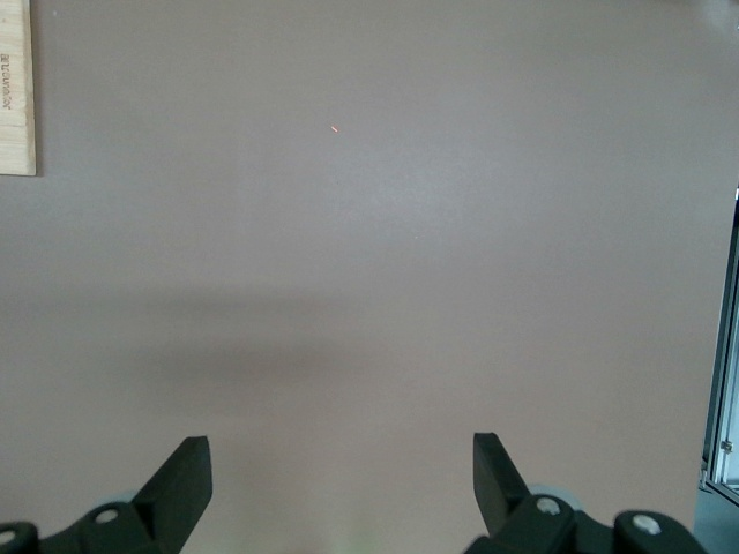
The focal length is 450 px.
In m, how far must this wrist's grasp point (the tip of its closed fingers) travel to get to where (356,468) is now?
0.58

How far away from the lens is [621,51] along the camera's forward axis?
0.65m

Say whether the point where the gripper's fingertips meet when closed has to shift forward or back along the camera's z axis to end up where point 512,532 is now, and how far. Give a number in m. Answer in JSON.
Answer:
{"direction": "back", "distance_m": 0.068}

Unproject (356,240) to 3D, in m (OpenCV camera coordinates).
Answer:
(-0.024, -0.056, 0.657)

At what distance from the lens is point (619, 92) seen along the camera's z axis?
0.66 m

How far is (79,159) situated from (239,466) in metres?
0.50

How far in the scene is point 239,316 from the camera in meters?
0.66

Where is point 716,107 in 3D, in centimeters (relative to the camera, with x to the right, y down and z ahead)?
(52.2, -25.9, 67.1)

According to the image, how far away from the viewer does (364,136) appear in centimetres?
64.2

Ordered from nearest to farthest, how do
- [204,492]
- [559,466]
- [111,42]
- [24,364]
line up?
1. [204,492]
2. [111,42]
3. [24,364]
4. [559,466]

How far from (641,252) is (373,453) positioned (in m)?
0.52

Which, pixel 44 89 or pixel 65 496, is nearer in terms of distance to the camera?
pixel 44 89

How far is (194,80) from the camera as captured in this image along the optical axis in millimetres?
618

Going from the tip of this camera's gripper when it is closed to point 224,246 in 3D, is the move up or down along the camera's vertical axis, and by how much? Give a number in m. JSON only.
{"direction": "up", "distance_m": 0.107}

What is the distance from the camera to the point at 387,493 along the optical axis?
27.71 inches

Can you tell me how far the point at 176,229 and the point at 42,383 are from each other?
30.3 cm

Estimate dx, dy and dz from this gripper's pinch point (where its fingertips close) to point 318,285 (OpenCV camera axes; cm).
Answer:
(-6.9, -5.0, 49.7)

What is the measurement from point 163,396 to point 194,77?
1.517 ft

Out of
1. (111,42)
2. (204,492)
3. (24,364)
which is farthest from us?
(24,364)

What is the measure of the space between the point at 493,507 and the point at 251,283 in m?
0.57

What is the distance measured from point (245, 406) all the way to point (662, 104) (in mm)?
776

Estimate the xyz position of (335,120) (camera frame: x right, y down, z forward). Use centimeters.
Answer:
(-5.3, -22.6, 63.7)

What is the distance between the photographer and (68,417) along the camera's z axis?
65.7 centimetres

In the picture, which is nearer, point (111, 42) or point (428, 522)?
point (111, 42)

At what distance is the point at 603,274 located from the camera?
0.69 m

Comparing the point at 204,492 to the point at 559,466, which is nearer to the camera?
the point at 204,492

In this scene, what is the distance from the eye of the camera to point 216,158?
63.1 cm
